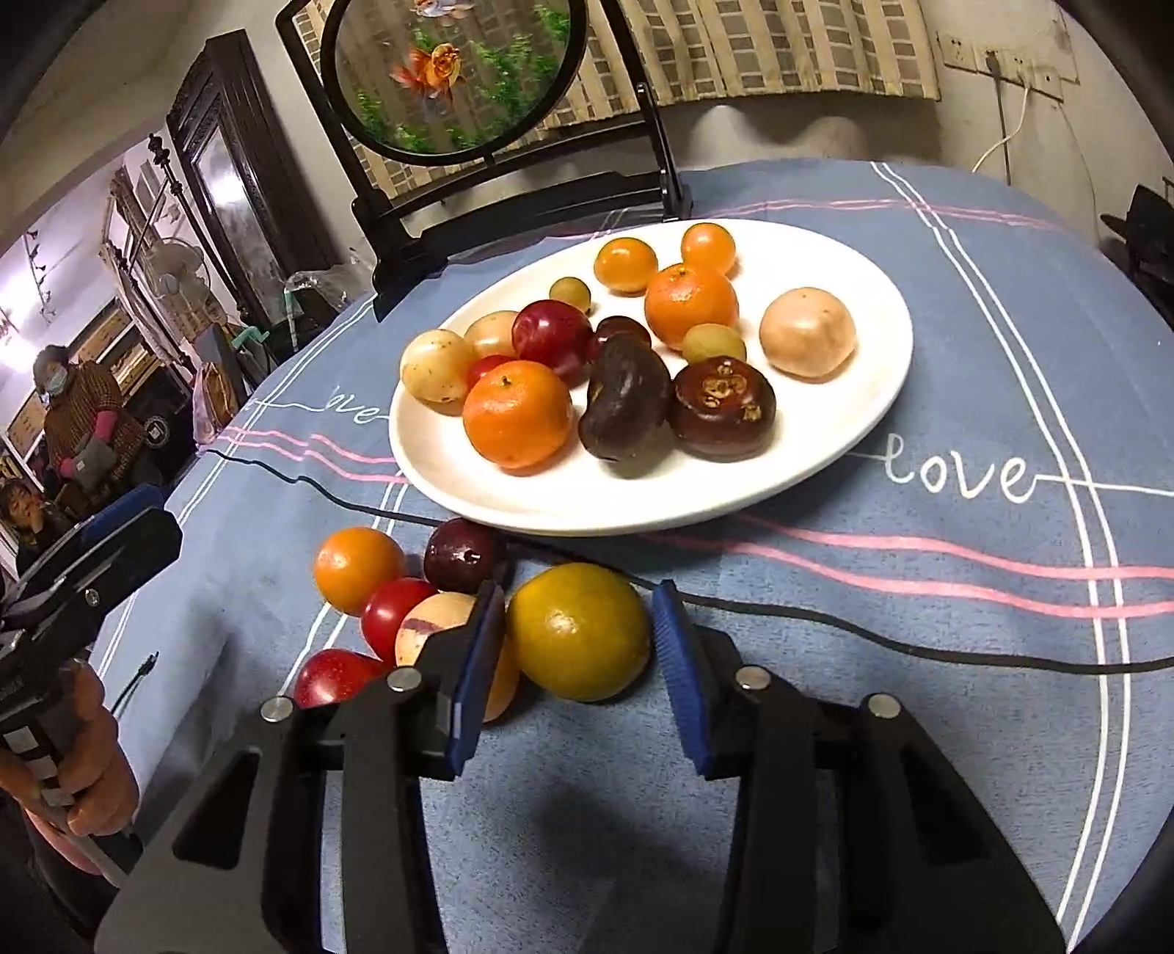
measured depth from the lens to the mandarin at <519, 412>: 168 mm
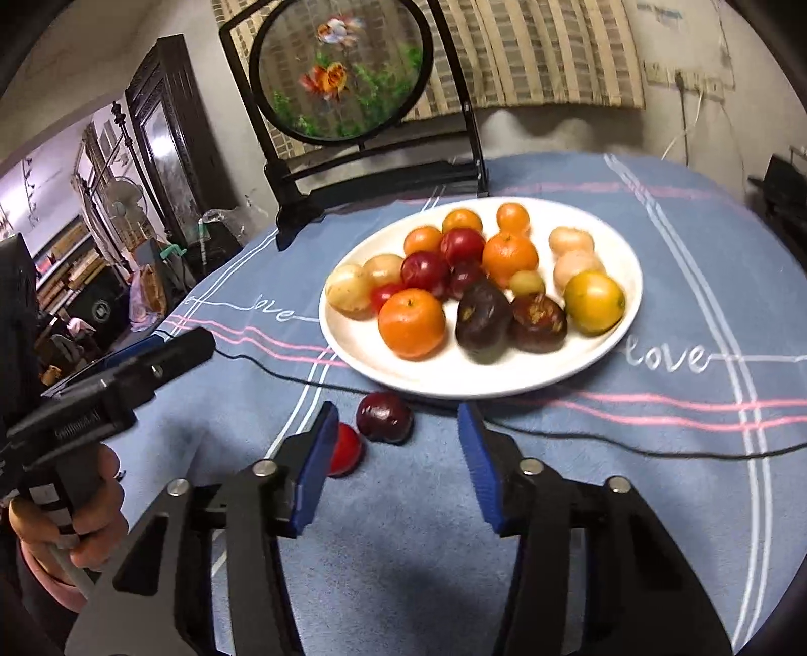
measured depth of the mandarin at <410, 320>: 189 mm
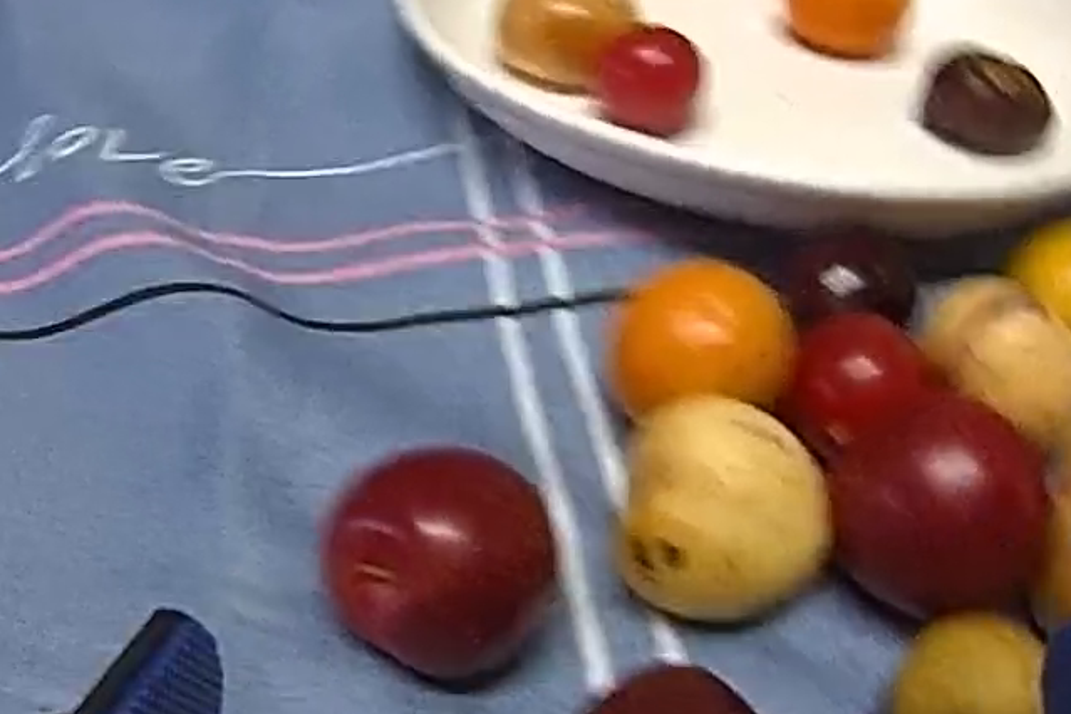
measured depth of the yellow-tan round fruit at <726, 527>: 168 mm
